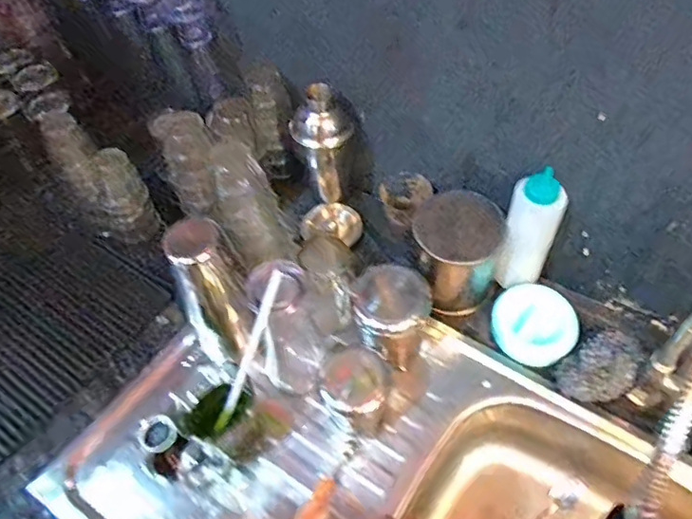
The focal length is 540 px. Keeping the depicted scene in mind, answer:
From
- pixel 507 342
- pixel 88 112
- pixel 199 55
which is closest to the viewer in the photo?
pixel 507 342

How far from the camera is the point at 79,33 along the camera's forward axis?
0.952m

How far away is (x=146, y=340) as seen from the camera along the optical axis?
0.737 m

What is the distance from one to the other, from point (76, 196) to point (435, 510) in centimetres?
59.8

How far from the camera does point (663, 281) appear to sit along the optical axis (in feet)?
1.988

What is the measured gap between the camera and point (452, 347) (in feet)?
2.307

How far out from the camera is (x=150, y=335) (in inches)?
29.12

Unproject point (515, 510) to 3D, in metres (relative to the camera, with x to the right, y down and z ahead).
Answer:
(0.214, 0.312, 0.687)

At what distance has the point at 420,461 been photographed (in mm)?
621

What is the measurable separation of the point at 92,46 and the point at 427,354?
2.549 feet

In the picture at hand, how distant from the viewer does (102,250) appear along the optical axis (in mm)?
826

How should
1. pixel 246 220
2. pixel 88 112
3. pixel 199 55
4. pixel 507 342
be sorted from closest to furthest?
pixel 246 220 → pixel 507 342 → pixel 199 55 → pixel 88 112

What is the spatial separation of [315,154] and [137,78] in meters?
0.366

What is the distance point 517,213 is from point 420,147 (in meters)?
0.172

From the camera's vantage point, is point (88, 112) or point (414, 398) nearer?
point (414, 398)

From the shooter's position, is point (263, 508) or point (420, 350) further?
point (420, 350)

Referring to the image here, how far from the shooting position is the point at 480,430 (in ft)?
2.216

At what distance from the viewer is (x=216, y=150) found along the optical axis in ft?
1.947

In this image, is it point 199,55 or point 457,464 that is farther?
point 199,55

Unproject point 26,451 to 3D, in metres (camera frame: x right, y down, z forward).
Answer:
(-0.344, 0.206, 0.661)

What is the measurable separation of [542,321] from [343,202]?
0.336 m

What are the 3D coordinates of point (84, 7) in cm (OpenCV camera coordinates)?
(-41.8, -41.0, 90.3)

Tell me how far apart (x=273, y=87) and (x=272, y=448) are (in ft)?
1.548
